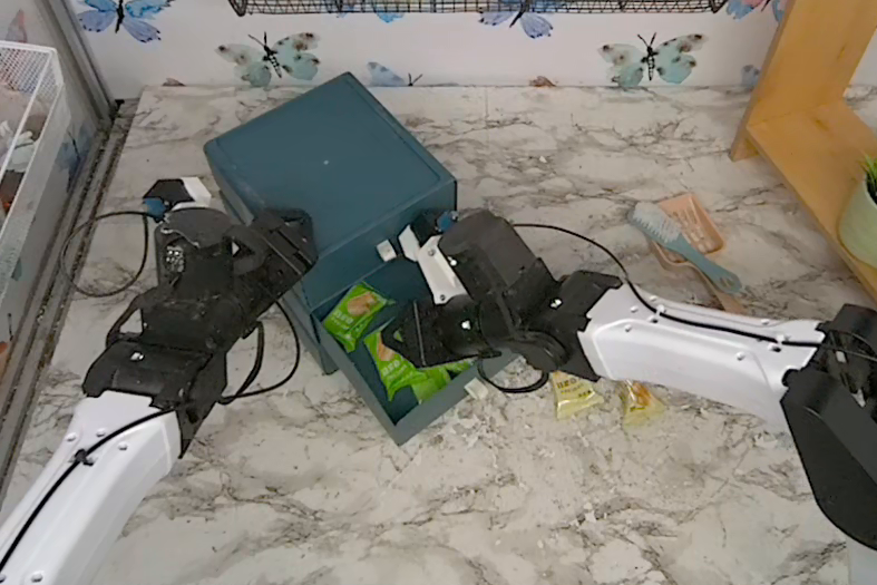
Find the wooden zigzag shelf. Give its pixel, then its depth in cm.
(798, 120), 110.2 cm
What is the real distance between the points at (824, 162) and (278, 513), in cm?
77.2
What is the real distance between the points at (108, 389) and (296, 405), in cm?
39.2
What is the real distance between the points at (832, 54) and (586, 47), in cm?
33.0
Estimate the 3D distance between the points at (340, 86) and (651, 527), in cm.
57.0
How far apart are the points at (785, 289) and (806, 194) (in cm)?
11.9
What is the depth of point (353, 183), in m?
0.851
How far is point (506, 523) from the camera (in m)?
0.861
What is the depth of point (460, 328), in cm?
76.7
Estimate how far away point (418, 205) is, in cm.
83.3
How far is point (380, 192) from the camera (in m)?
0.840
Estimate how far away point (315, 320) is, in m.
0.852
